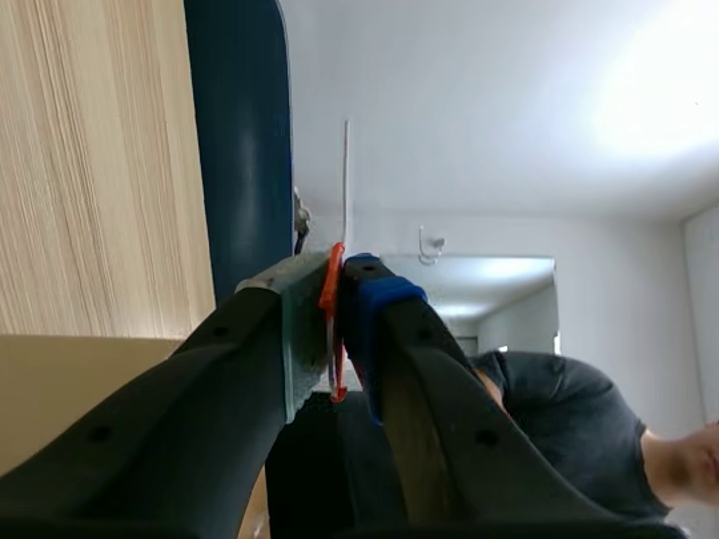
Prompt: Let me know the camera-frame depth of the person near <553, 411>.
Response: About 0.94 m.

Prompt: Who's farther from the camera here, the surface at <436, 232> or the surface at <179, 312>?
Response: The surface at <436, 232> lies farther out.

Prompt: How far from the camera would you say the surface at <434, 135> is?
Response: I'd say 1.88 m.

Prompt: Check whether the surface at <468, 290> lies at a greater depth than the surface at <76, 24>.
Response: yes

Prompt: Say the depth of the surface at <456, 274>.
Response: Close to 2.79 m.

